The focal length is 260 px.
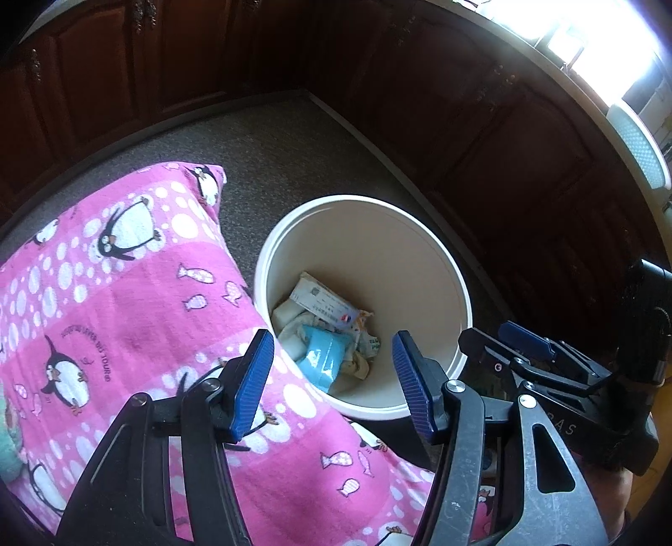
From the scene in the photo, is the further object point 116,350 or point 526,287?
point 526,287

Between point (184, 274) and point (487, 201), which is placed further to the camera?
point (487, 201)

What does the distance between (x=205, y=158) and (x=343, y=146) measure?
1.975 ft

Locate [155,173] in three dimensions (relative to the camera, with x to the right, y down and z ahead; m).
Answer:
(-0.150, -0.086, 0.169)

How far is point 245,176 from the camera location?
0.865m

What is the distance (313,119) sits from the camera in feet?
3.665

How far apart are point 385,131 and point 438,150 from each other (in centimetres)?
26.1

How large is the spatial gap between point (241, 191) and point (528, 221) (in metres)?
0.987

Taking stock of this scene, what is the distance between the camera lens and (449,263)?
1.095ft

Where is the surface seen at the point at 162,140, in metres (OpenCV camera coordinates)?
(-0.737, -0.583, 0.828)

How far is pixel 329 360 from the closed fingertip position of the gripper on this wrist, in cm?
29.7

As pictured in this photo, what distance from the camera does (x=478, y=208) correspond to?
2.644 feet

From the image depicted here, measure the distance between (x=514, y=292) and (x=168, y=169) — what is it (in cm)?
107.6

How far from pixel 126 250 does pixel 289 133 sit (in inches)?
42.68

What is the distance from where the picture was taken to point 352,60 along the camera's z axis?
0.835 metres

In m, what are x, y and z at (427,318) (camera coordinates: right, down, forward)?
(0.146, 0.066, 0.377)

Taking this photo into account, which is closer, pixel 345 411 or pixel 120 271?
pixel 120 271

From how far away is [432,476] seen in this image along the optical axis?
0.525ft

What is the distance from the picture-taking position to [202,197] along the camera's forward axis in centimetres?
21.8

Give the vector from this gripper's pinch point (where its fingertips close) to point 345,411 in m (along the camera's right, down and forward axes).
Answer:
(0.011, 0.083, 0.072)

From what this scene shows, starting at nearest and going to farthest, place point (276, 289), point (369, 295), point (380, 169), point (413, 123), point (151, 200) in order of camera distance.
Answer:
point (151, 200) → point (276, 289) → point (369, 295) → point (413, 123) → point (380, 169)

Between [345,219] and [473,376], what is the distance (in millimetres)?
699

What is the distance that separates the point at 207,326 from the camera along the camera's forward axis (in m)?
0.135

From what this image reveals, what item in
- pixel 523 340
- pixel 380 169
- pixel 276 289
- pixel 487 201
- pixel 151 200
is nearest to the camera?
pixel 151 200

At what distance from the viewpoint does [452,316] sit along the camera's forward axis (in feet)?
1.064

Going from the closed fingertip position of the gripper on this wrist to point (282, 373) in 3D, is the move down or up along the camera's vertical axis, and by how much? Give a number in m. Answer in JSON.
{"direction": "down", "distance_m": 0.023}

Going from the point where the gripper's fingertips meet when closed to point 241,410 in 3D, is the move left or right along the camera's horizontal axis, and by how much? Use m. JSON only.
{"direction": "left", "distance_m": 0.028}
